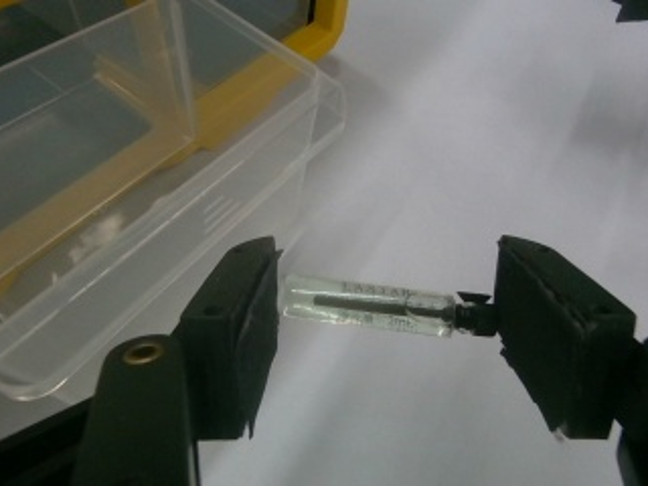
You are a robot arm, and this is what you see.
the drawer at (x=120, y=171) depth from viewpoint:
19.5 cm
more distant: the spot at (x=260, y=452) or the spot at (x=547, y=199):
the spot at (x=547, y=199)
camera range to the spot at (x=195, y=171):
24.2 cm
